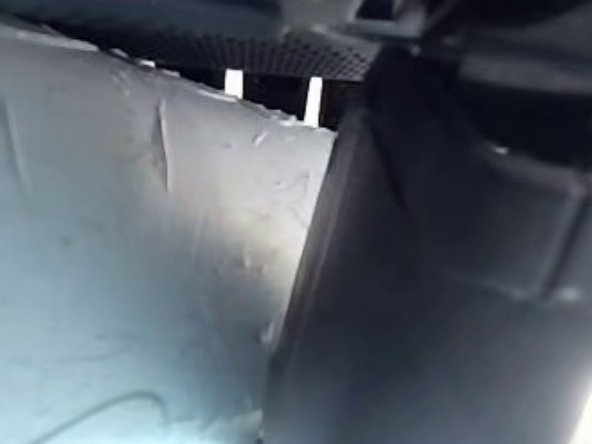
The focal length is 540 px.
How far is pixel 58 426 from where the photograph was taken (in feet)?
0.236

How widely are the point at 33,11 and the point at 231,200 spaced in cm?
3.7

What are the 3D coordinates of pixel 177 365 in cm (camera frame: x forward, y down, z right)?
(7.9, 2.1, -1.7)

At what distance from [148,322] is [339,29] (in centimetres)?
4.7

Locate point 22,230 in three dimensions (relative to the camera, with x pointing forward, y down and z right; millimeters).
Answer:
(70, 1, -35)

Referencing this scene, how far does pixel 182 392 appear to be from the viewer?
0.080 metres

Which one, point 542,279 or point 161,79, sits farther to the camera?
point 161,79

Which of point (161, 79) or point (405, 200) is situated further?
point (161, 79)

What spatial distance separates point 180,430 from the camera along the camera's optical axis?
79 mm

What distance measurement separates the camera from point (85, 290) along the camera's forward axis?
74mm

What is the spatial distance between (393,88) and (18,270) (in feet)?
0.170

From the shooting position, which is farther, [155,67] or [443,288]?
[155,67]

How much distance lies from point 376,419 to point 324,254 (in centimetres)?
1.9

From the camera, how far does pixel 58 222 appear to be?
0.238 ft

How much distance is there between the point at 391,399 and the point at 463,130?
31mm

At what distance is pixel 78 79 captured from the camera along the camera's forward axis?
0.075m

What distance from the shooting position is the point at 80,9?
0.062 metres

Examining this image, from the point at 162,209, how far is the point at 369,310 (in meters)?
0.036

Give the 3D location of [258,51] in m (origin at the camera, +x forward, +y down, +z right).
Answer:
(0.072, -0.023, -0.005)

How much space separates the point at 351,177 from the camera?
6.1 centimetres

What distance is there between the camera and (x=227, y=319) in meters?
0.083
